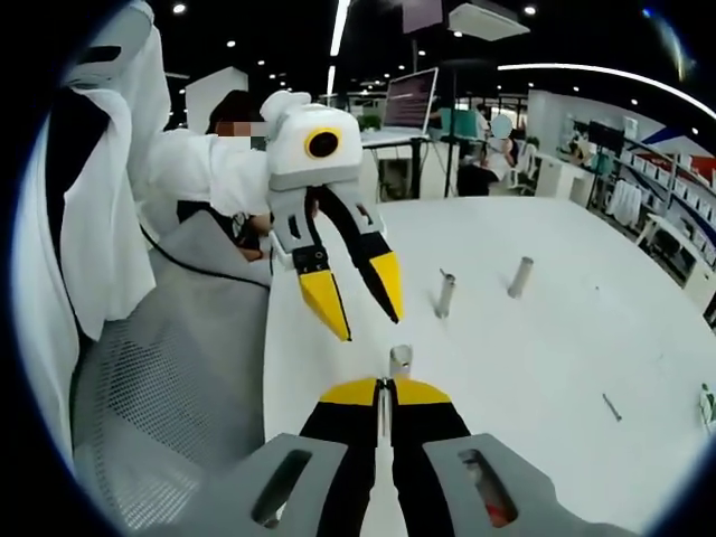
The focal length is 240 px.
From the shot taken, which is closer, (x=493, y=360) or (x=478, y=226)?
(x=493, y=360)

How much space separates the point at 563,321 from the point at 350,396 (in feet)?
1.141

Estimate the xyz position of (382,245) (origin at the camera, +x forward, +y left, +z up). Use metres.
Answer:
(0.175, -0.007, 0.021)

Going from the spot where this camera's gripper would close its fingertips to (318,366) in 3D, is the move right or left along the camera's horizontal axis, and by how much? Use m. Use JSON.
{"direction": "left", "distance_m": 0.065}

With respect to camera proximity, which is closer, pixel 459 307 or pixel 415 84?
pixel 459 307

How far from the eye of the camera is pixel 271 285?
0.379 metres

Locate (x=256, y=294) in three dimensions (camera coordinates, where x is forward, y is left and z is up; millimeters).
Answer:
(336, 179, -32)

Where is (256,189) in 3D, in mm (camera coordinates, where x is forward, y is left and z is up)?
(221, 124, 90)

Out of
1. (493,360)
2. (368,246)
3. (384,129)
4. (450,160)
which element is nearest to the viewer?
(368,246)

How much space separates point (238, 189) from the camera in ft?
0.711

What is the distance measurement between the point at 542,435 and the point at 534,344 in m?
0.127

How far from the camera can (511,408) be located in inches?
7.30

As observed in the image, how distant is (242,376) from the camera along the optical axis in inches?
9.26

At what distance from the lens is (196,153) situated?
0.189 meters

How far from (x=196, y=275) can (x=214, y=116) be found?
68.7 centimetres

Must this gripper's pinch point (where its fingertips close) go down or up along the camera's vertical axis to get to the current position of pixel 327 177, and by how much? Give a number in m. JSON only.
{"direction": "up", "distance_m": 0.141}

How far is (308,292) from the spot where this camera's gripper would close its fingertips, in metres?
0.072

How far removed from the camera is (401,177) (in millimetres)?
2599

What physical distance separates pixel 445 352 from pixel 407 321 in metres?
0.065

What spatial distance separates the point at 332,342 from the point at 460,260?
0.871 feet

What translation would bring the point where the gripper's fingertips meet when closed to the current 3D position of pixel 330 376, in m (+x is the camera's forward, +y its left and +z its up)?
(0.111, 0.049, -0.049)

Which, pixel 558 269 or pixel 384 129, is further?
pixel 384 129

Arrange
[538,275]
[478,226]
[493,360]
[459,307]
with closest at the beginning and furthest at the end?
[493,360], [459,307], [538,275], [478,226]

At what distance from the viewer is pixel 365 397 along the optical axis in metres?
0.088

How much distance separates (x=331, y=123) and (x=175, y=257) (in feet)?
0.769

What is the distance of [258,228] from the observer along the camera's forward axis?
93.6 cm

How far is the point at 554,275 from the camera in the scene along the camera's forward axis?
13.99 inches
